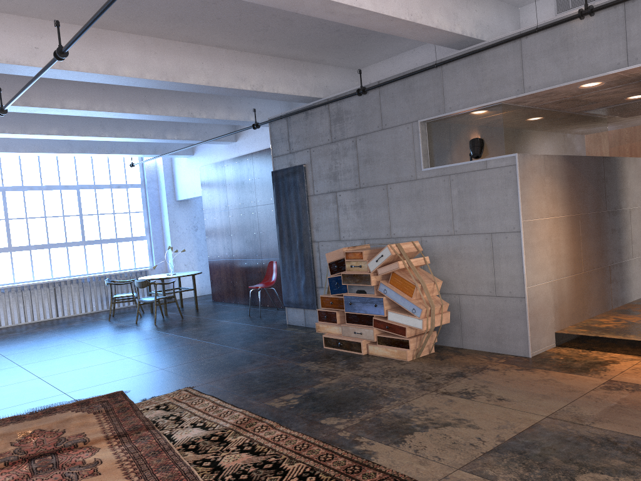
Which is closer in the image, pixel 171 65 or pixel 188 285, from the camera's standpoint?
pixel 171 65

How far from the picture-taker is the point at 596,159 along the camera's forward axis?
6.96 meters

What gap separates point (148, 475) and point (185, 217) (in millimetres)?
11200

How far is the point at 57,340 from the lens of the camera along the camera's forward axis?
9.49 m

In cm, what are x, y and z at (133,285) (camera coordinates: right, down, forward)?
(-515, 80, 1354)

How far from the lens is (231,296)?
12406 millimetres

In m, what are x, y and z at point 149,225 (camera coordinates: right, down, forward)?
(-4.97, -0.70, 14.14)

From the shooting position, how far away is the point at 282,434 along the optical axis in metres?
4.23

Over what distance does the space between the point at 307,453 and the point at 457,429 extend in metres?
1.12

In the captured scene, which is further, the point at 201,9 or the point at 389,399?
the point at 201,9

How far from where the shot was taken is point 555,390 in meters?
4.75

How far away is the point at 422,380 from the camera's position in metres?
5.37

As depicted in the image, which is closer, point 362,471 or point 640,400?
point 362,471

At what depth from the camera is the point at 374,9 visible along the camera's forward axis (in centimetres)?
503

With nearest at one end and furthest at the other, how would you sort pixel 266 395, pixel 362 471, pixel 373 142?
pixel 362 471 < pixel 266 395 < pixel 373 142

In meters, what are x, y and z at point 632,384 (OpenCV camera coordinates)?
(2.47, 1.12, 4.74)

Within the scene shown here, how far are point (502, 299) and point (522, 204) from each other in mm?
1052

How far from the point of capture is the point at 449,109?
6.29 metres

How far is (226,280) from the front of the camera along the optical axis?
1250 cm

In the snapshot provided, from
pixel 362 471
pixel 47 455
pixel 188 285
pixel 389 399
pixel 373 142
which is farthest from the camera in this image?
pixel 188 285

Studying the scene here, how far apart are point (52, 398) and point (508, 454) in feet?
15.5

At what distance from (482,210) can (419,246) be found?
831 mm

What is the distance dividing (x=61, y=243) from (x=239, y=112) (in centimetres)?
617
